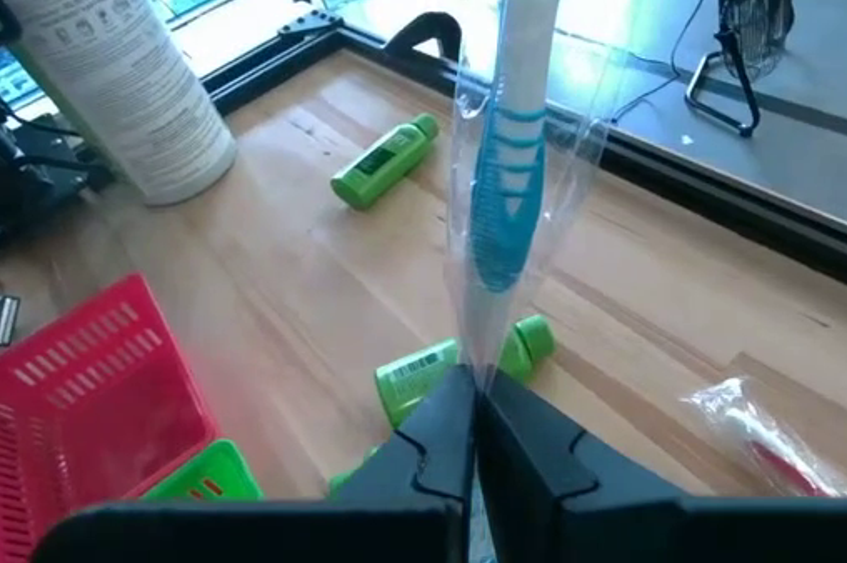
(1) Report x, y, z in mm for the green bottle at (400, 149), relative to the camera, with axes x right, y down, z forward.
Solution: [-21, -110, 421]
